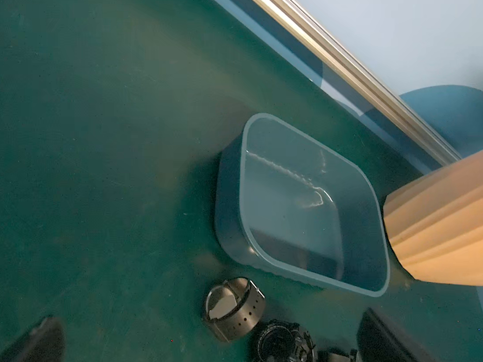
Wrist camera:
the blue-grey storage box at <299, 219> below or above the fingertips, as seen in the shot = above
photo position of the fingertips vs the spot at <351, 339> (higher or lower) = higher
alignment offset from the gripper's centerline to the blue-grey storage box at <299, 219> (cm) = right: 11.5, down: 17.5
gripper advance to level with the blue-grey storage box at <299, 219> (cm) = 23.8
